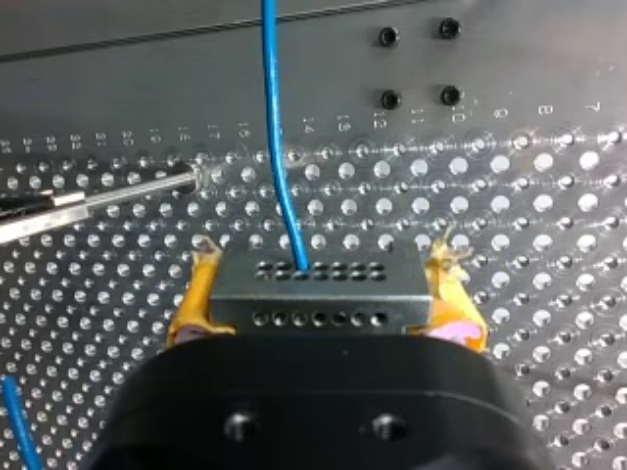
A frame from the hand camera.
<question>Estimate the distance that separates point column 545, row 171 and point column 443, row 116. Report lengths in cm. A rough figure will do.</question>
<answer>6 centimeters.</answer>
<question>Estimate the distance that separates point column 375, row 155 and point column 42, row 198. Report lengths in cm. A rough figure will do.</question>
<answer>16 centimeters.</answer>
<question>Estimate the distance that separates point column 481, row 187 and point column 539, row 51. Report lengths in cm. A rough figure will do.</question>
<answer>7 centimeters.</answer>
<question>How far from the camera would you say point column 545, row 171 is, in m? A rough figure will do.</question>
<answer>0.29 meters.</answer>
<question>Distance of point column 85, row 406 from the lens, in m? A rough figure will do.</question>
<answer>0.44 meters.</answer>
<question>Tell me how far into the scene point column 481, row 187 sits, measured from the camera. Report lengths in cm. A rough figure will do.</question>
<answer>30 centimeters.</answer>
